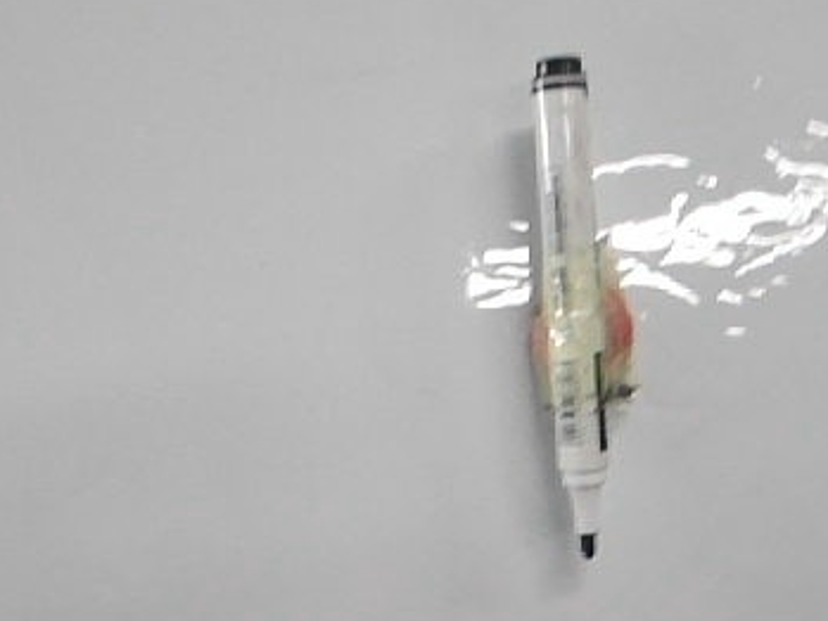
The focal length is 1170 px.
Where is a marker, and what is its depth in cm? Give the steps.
Pixel: (563, 169)
Endpoints: (552, 57), (592, 558)
Apparent span = sqrt((592 - 552)**2 + (558 - 57)**2) = 503 px
Real span ~ 13.9 cm
Depth = focal length * real span / apparent span = 1170 * 13.9 / 503 = 32.3 cm
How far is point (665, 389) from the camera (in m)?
0.349
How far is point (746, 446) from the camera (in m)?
0.351
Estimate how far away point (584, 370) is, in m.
0.322
